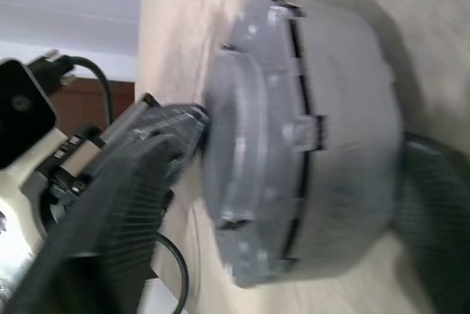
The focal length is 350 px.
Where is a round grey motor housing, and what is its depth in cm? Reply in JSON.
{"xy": [305, 136], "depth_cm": 7.7}
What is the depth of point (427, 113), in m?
0.09
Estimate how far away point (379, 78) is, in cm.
8.5
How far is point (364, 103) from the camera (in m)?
0.08
